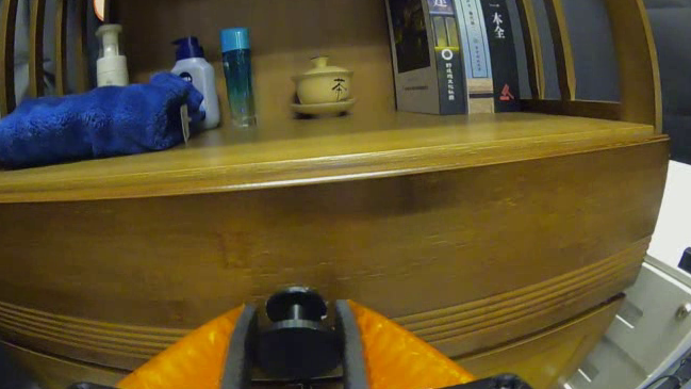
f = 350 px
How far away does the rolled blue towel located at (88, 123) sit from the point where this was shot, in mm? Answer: The rolled blue towel located at (88, 123) sits about 201 millimetres away.
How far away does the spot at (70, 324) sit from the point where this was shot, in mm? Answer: The spot at (70, 324) sits about 157 millimetres away.
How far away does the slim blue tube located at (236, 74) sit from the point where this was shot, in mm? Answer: The slim blue tube located at (236, 74) sits about 406 millimetres away.
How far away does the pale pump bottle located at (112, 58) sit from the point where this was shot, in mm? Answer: The pale pump bottle located at (112, 58) sits about 360 millimetres away.
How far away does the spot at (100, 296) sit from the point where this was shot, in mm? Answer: The spot at (100, 296) sits about 156 millimetres away.
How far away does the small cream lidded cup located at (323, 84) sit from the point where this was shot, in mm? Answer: The small cream lidded cup located at (323, 84) sits about 414 millimetres away.
